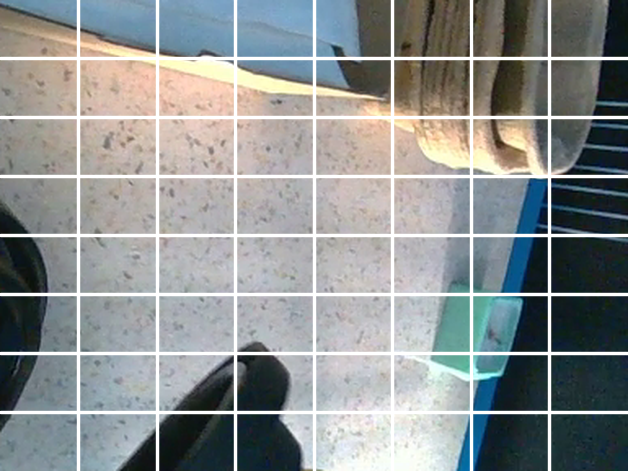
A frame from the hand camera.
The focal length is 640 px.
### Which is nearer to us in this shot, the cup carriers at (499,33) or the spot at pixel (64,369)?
the spot at pixel (64,369)

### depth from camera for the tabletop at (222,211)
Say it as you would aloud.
twenty-six centimetres

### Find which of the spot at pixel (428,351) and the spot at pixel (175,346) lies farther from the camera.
the spot at pixel (428,351)

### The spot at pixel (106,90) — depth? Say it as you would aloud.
twenty-one centimetres

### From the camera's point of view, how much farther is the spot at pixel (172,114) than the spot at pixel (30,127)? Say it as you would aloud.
four centimetres

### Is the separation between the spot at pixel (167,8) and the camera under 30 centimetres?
yes

